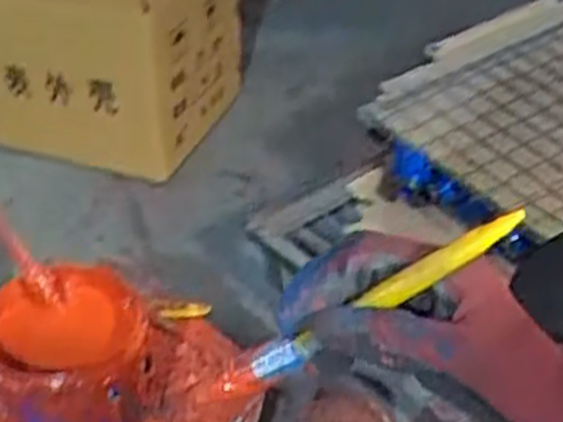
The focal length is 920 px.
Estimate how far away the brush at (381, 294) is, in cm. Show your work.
Edge pixels: (205, 402), (524, 208)
Real span parallel to the image plane ≈ 17.7 cm
Span in pixels = √((524 − 205)² + (402 − 208)²) = 373 px
Depth = focal length × real span / span in pixels = 920 × 17.7 / 373 = 43.7 cm
